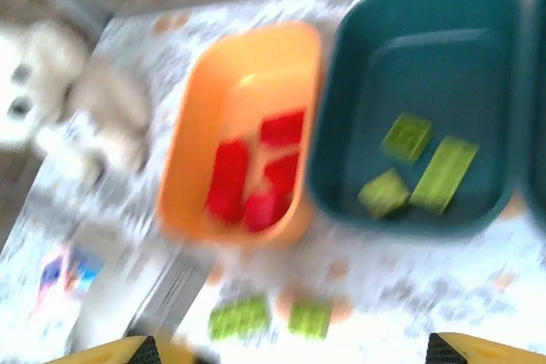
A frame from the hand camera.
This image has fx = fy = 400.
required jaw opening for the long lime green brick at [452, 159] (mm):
32
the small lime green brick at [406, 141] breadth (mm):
36
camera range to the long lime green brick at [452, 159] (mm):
357
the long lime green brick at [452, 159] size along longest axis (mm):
69
